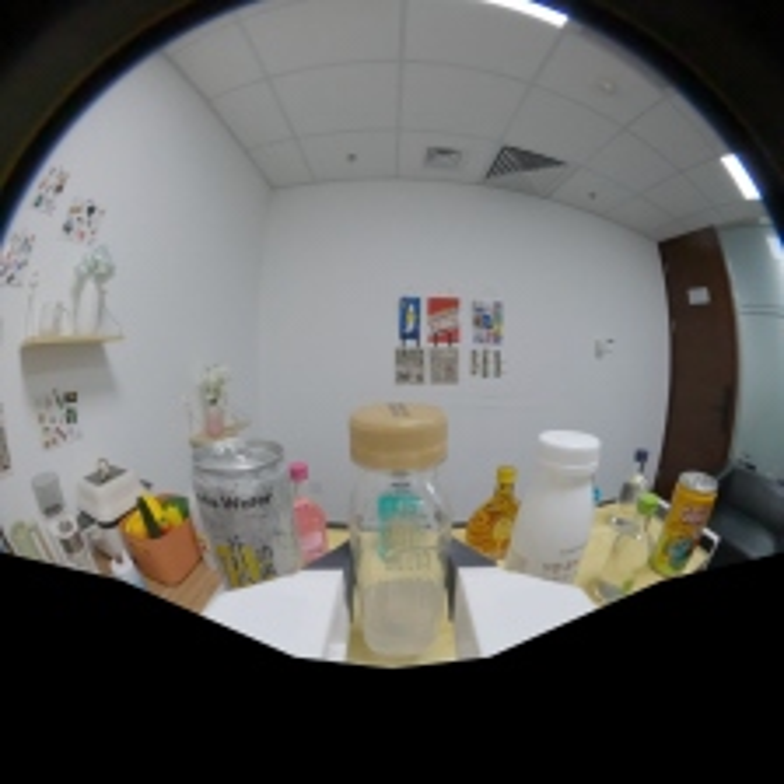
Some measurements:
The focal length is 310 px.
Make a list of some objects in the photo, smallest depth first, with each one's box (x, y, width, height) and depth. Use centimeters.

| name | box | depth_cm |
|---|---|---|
| white tissue box | [455, 567, 140, 91] | 6.3 |
| white tissue box | [203, 570, 147, 92] | 6.4 |
| silver soda water can | [192, 438, 109, 150] | 12.2 |
| white plastic bottle | [504, 430, 98, 154] | 14.0 |
| pink bottle | [290, 462, 39, 102] | 25.1 |
| amber glass bottle | [466, 466, 56, 94] | 25.4 |
| brown basket | [119, 518, 84, 66] | 47.0 |
| white flower vase | [206, 406, 18, 32] | 122.9 |

